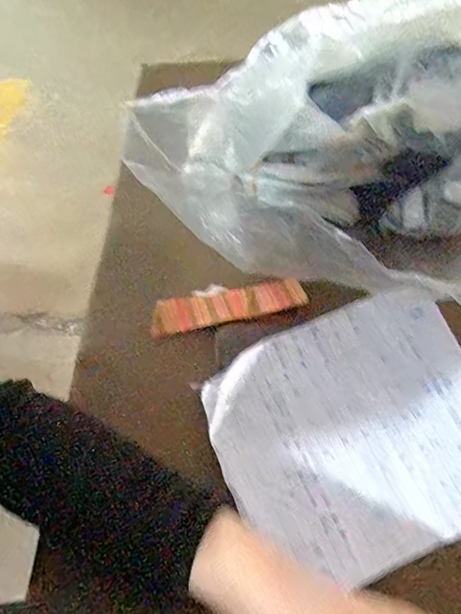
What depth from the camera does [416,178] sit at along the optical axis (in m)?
0.41

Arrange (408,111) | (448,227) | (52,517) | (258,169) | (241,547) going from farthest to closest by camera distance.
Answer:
1. (258,169)
2. (448,227)
3. (408,111)
4. (52,517)
5. (241,547)

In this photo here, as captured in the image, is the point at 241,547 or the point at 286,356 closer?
the point at 241,547

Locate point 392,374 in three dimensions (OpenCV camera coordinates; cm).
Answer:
(12.2, 5.1, 35.1)

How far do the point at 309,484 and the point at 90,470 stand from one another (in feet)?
0.50

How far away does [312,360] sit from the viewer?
14.10 inches

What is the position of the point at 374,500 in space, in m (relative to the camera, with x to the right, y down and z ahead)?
(0.096, 0.129, 0.309)

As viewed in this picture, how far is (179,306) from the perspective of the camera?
1.344ft

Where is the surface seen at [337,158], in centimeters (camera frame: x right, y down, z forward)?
(9.5, -13.1, 41.0)

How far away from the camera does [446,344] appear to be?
13.80 inches

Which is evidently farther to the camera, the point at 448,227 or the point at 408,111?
the point at 448,227

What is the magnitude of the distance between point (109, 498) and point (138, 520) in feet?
0.09

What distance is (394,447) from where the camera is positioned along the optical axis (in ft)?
1.07

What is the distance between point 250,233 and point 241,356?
112 millimetres

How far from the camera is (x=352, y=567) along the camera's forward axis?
290mm

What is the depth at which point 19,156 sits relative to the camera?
1668 mm

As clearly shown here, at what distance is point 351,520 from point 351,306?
155mm

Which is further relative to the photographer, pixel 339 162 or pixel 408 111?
pixel 339 162

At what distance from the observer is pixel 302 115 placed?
0.38 meters

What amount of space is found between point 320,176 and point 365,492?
272 mm

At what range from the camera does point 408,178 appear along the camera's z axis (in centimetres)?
40.8

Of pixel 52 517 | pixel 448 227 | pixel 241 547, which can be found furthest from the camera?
pixel 448 227

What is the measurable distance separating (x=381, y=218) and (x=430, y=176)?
0.06 metres
